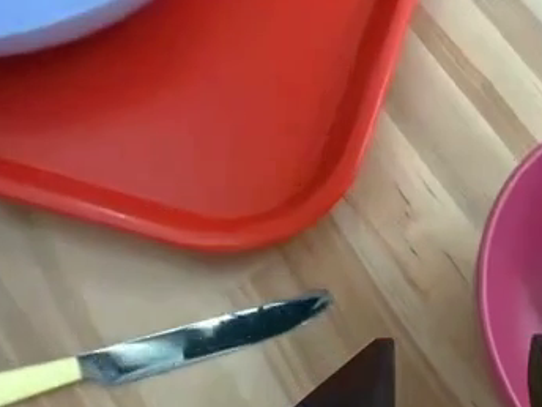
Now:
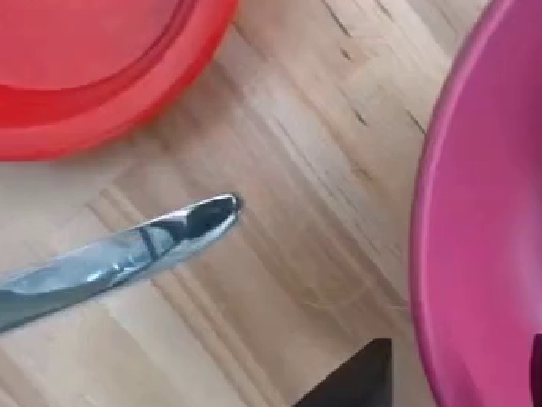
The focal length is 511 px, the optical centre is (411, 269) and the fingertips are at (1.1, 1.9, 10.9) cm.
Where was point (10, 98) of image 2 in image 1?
[196, 220]
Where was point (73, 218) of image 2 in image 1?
[214, 299]
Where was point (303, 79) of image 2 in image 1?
[379, 226]
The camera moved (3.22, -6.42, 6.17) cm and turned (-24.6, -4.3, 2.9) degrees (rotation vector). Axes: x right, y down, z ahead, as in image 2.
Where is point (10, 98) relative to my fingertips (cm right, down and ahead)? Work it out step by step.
In image 1: (196, 220)
Lens distortion: small
Corrected for the turn = (196, 220) rotated by (24.6, 4.3, -2.9) degrees = (205, -9)
Disparity in x = 205 - 10 = 195 px
Pixels from centre = 205 - 411 = -206 px
Depth = (focal length * move right - pixels from centre * move ahead) / disparity = (511 * 3.22 - (-206) * 6.17) / 195 = (1645.42 - (-1271.02)) / 195 = 2916.44 / 195 = 15.0 cm
Right of the camera: about -12.0 cm
Down from the camera: about -5.1 cm
Offset = (right, down, depth) - fingertips = (-12.0, -5.1, 15.0) - (1.1, 1.9, 10.9) = (-13.1, -7.0, 4.1) cm
Would the fingertips close on that exact spot? no
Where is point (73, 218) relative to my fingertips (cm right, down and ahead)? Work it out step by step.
In image 1: (214, 299)
Lens distortion: small
Corrected for the turn = (214, 299) rotated by (24.6, 4.3, -2.9) degrees = (242, 82)
Disparity in x = 242 - 73 = 169 px
Pixels from centre = 242 - 411 = -169 px
Depth = (focal length * move right - pixels from centre * move ahead) / disparity = (511 * 3.22 - (-169) * 6.17) / 169 = (1645.42 - (-1042.73)) / 169 = 2688.15 / 169 = 15.9 cm
Right of the camera: about -10.7 cm
Down from the camera: about -1.6 cm
Offset = (right, down, depth) - fingertips = (-10.7, -1.6, 15.9) - (1.1, 1.9, 10.9) = (-11.8, -3.5, 5.0) cm
Would the fingertips close on that exact spot? no
